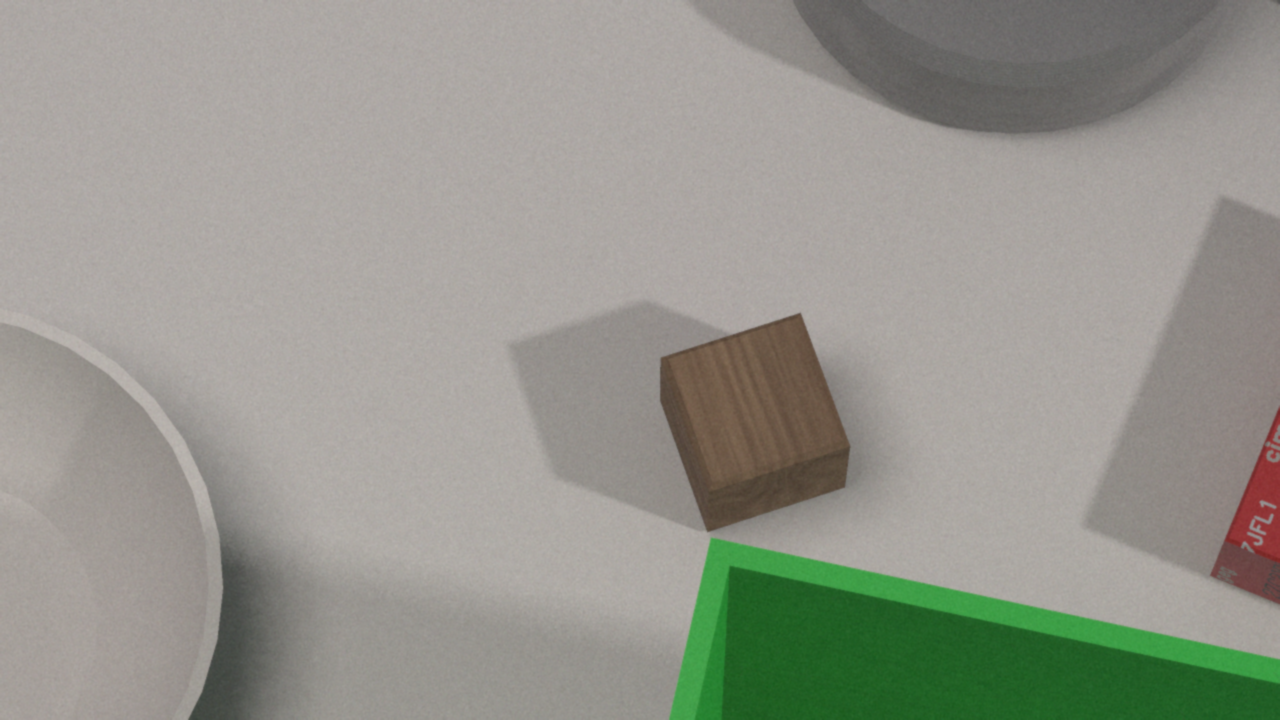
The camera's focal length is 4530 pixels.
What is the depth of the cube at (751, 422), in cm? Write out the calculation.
Actual size ≈ 3.6 cm
Endpoints: (677, 447), (831, 396)
Size in pixels = √((831 - 677)² + (447 - 396)²) = 162 px
Depth = focal length × actual size / size in pixels = 4530 × 3.6 / 162 = 100.7 cm
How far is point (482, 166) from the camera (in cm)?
102.3
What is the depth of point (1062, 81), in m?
0.995
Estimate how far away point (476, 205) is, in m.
1.020
